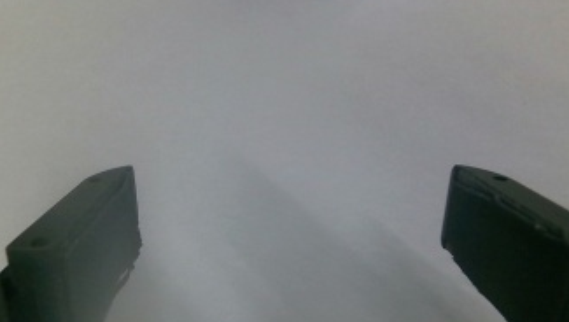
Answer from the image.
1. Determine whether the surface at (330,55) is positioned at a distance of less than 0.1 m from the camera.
no
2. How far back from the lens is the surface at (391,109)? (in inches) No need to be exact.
6
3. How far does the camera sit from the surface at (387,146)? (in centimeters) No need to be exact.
15
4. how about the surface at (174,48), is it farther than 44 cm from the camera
no
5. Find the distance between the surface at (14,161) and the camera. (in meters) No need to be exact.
0.16
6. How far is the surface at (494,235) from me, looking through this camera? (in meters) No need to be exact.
0.08
